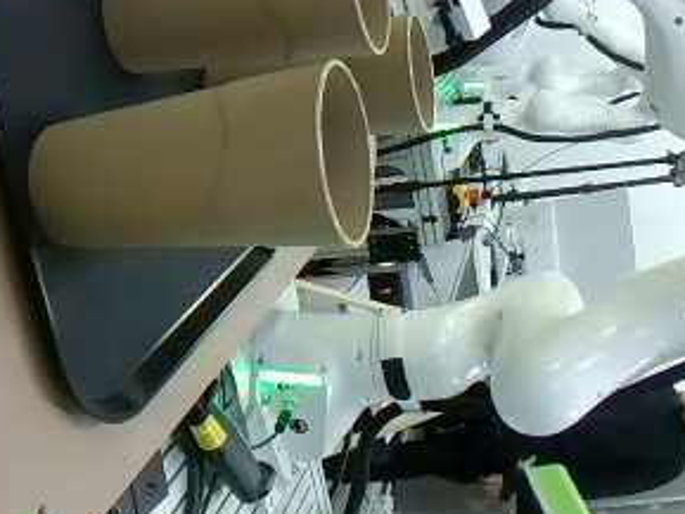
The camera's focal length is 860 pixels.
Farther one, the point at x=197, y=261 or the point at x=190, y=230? the point at x=197, y=261
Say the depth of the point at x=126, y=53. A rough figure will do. about 0.49 m
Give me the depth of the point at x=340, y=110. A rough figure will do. about 0.41 m
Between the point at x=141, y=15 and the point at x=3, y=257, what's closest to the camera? the point at x=3, y=257
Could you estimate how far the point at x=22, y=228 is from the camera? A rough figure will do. about 0.39 m
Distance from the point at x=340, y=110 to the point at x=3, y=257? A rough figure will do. about 0.18 m
